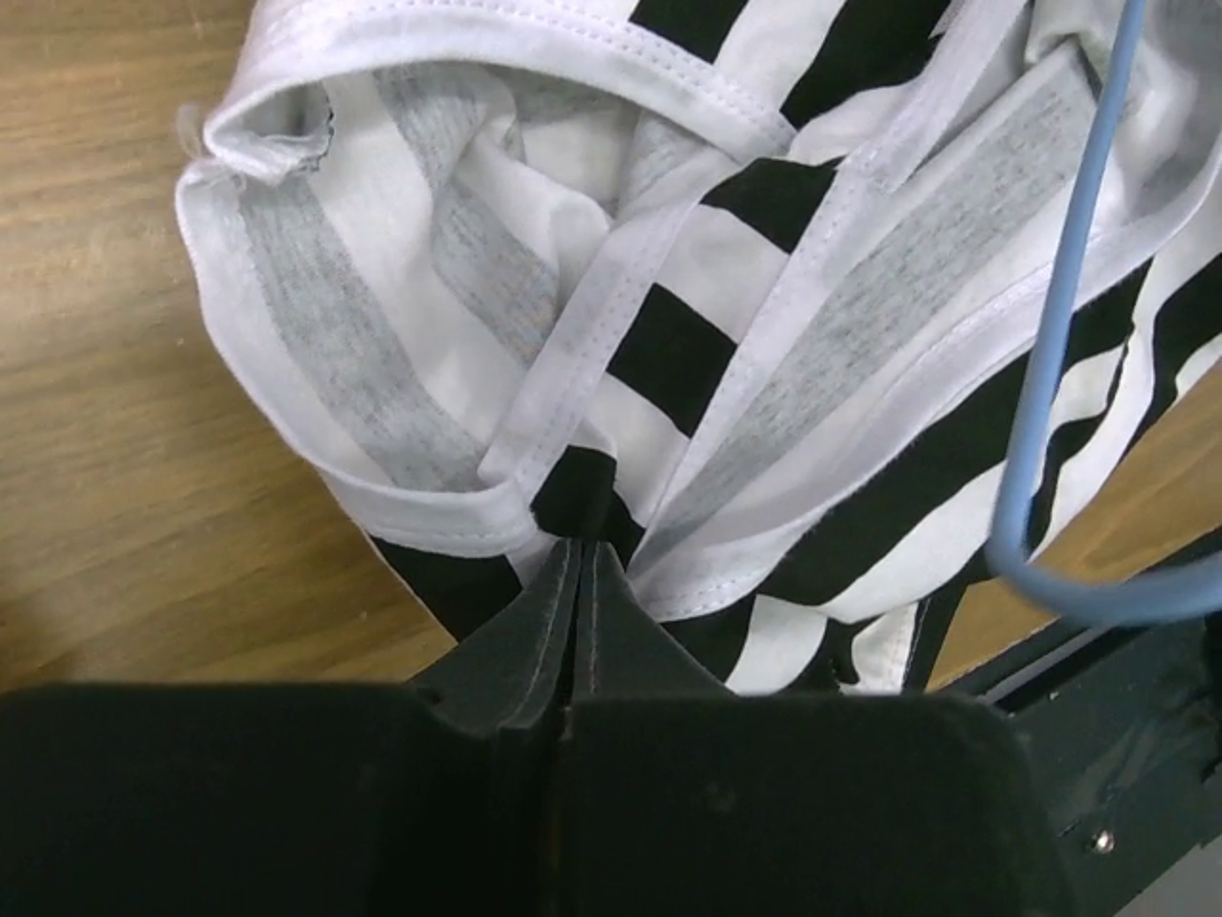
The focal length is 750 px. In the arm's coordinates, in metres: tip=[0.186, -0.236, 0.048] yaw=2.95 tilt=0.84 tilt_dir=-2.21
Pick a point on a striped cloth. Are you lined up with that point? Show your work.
Striped cloth: pixel (673, 281)
Spot straight below the gripper: (526, 527)
Offset right in the image ≈ 0.016 m
Offset up in the image ≈ 0.055 m
Image right, in the arm's axes = (cos(yaw), sin(yaw)) = (cos(2.95), sin(2.95)) = (-0.982, 0.190)
Image up, in the arm's axes = (-sin(yaw), cos(yaw)) = (-0.190, -0.982)
Move = offset right · image right + offset up · image up = 0.016 · (-0.982, 0.190) + 0.055 · (-0.190, -0.982) = (-0.026, -0.051) m
Goal = tip + move = (0.186, -0.236) + (-0.026, -0.051) = (0.160, -0.287) m
Distance to move = √((-0.026)² + (-0.051)²) = 0.057 m
Lined up (within 0.02 m)? 0.057 ≥ 0.02, so no
